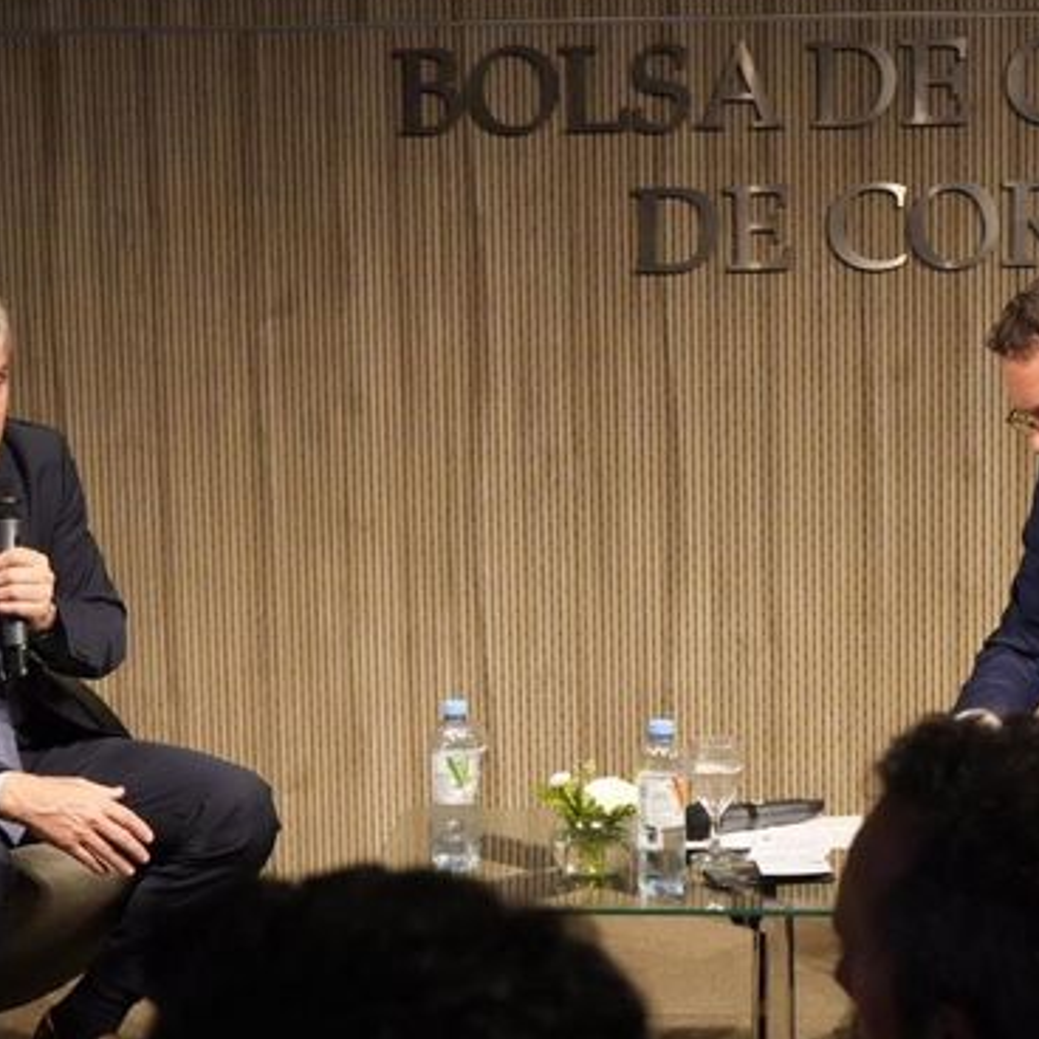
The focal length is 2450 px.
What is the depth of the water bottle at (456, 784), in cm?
388.7
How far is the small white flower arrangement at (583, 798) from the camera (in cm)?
368.6
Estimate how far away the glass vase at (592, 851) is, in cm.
367.2
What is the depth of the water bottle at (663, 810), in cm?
360.5
